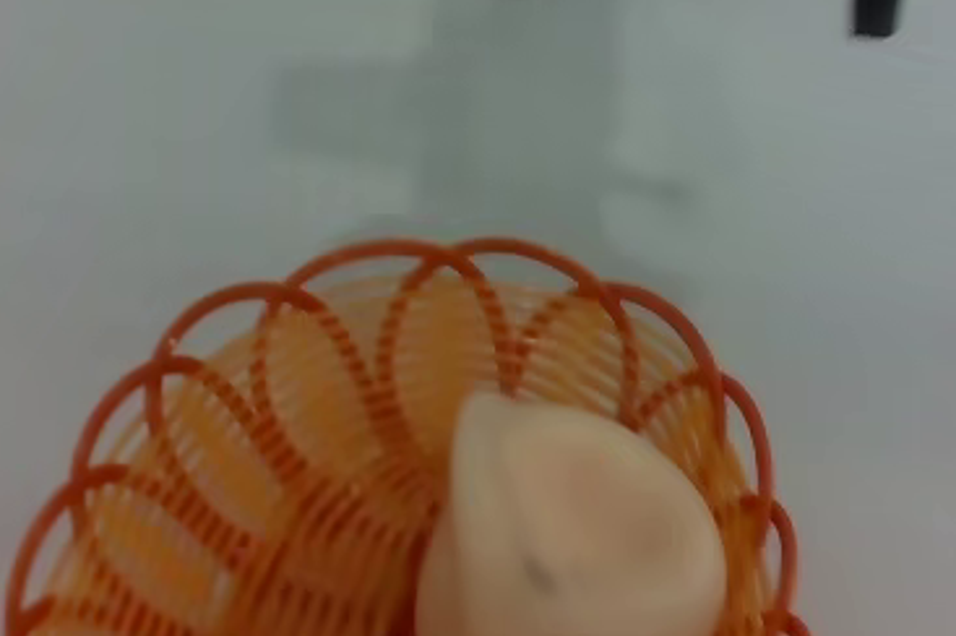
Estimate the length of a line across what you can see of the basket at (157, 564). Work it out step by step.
Actual size ~ 16.9 cm
Edge pixels: (37, 518), (787, 518)
Size in pixels = 787 - 37 = 750 px
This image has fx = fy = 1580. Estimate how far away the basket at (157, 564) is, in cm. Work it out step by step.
Depth = focal length * actual size / size in pixels = 1580 * 16.9 / 750 = 35.6 cm
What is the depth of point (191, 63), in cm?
52.6
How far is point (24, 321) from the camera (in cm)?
42.5
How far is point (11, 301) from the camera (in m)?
0.432
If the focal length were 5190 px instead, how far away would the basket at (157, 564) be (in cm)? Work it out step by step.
Depth = focal length * actual size / size in pixels = 5190 * 16.9 / 750 = 116.9 cm
